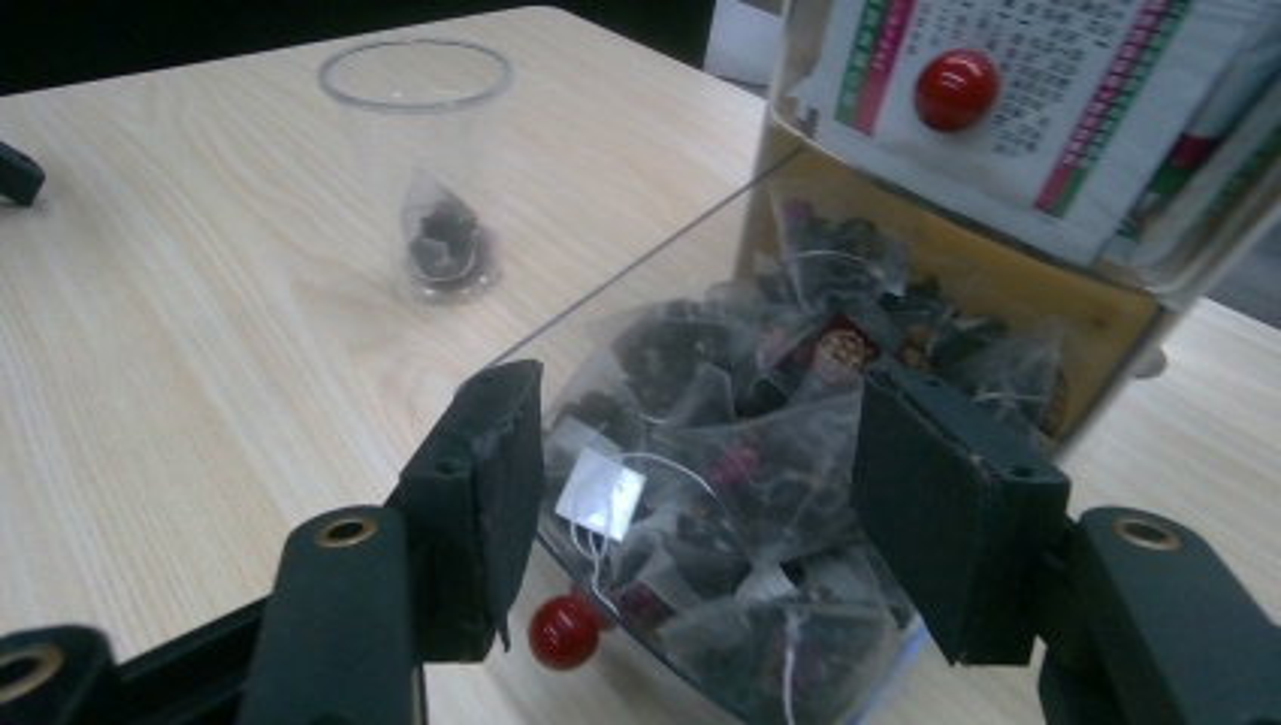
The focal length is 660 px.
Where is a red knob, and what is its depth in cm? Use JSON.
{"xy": [959, 83], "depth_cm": 14.3}
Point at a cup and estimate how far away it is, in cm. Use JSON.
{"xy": [421, 86], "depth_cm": 27.6}
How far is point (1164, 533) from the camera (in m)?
0.065
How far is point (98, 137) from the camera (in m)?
0.377
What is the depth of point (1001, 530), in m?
0.070
